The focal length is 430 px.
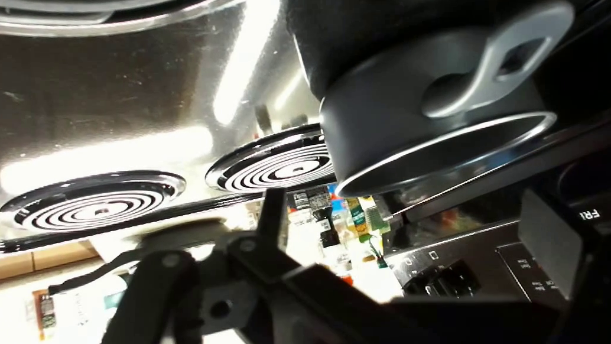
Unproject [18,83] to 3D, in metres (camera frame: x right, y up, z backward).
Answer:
(-0.161, 0.050, -0.250)

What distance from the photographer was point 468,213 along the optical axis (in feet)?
1.805

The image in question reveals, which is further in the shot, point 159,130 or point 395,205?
point 395,205

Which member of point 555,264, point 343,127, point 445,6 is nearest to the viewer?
point 555,264

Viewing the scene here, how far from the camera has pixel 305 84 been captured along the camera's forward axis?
0.357 meters

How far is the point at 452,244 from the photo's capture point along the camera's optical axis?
570mm

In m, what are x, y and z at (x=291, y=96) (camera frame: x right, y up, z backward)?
(-0.012, 0.065, -0.371)

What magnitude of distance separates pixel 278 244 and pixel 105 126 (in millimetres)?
256

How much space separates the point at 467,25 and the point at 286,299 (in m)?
0.297

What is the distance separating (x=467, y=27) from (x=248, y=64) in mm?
166

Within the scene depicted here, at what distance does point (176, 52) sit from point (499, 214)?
401 millimetres

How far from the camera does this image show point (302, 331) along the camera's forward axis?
97 mm

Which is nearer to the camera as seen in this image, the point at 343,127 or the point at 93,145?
the point at 343,127

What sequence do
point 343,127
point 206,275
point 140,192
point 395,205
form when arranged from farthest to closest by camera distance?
point 395,205 > point 140,192 > point 343,127 > point 206,275

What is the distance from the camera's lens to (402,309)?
9.2 centimetres

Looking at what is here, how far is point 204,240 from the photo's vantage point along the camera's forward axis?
1.046 m

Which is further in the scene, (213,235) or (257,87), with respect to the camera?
(213,235)

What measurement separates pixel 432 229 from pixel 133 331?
1.888 ft

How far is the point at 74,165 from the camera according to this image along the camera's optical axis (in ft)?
1.271

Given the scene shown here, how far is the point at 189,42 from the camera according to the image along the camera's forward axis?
256 millimetres

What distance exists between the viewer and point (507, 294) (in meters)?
0.525

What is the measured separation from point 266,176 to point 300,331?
475 mm

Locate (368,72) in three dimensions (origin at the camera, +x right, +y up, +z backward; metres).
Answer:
(0.047, 0.074, -0.321)
